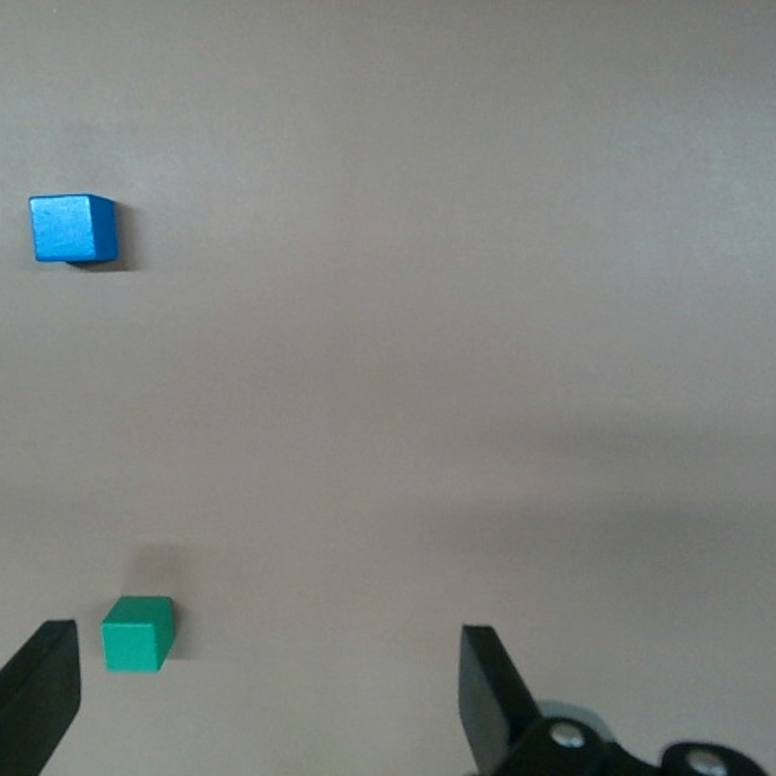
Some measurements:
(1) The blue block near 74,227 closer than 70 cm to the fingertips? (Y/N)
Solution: Y
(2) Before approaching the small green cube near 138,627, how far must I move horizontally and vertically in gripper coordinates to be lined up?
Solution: Move the gripper 143 mm to the left and 178 mm down.
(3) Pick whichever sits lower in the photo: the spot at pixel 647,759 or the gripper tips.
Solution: In the photo, the spot at pixel 647,759 appears lower than the gripper tips.
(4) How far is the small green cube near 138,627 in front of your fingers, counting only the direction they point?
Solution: 380 mm along the approach axis.
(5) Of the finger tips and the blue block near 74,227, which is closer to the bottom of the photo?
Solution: The finger tips are closer to the bottom edge than the blue block near 74,227.
